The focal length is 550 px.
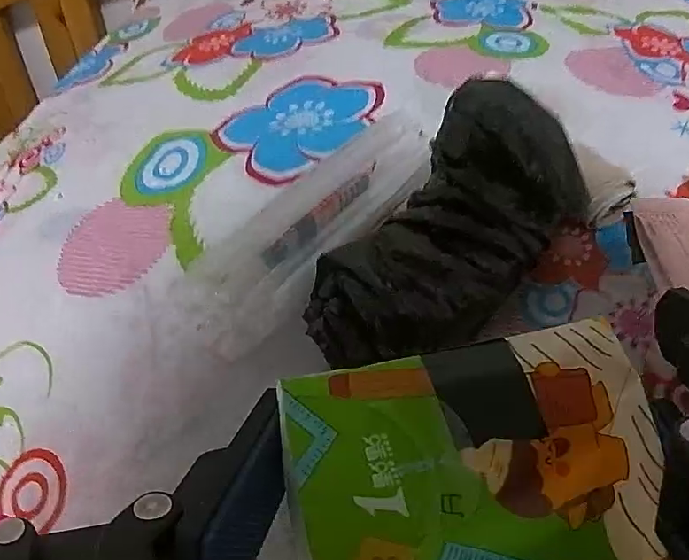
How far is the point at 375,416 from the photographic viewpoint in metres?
0.098

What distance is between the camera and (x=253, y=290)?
0.521 ft

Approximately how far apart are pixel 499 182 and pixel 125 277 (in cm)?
14.0

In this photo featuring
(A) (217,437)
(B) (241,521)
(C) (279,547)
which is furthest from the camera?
(A) (217,437)

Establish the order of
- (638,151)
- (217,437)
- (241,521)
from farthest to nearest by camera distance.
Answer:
(638,151) → (217,437) → (241,521)

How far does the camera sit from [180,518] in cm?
7.7

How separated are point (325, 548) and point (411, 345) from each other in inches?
2.60

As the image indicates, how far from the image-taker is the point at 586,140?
0.216 m

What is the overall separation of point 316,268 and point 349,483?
2.87 inches

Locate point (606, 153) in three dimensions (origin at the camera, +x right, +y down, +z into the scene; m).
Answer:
(0.109, -0.054, 0.207)

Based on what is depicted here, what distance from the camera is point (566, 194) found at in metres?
0.152

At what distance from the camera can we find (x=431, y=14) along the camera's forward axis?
33.5 centimetres

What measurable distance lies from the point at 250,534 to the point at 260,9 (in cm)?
39.5

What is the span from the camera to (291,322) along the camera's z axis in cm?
17.0

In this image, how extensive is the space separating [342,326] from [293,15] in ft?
1.014

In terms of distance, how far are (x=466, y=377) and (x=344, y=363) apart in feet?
0.142

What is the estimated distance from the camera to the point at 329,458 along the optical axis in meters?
0.094

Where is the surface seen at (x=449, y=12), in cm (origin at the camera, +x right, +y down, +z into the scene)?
(6.5, -18.2, 33.6)

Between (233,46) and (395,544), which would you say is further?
(233,46)

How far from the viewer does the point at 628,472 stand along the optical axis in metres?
0.087

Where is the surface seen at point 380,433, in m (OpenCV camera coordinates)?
(0.006, 0.028, 0.096)

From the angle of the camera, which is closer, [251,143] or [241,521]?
[241,521]

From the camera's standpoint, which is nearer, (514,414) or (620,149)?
(514,414)
